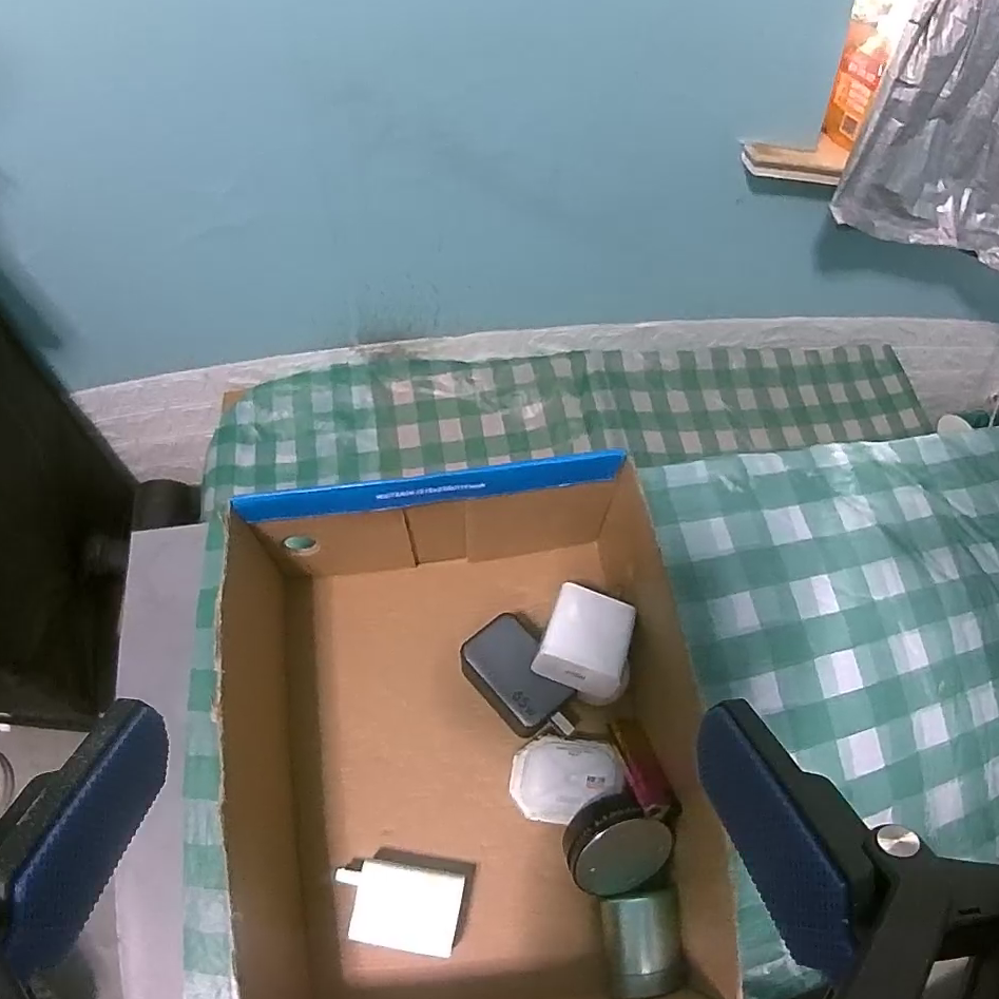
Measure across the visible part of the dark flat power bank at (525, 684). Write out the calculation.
True size ≈ 6.7 cm
Edges: (482, 628), (552, 719)
Size in pixels = √((552 - 482)² + (719 - 628)²) = 115 px
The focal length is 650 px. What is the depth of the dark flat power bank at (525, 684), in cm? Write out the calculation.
Depth = focal length · true size / size in pixels = 650 · 6.7 / 115 = 37.9 cm
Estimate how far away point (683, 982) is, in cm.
26.4
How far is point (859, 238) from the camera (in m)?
0.73
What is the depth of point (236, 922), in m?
0.24
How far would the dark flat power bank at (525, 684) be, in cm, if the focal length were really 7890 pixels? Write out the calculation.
Depth = focal length · true size / size in pixels = 7890 · 6.7 / 115 = 459.7 cm
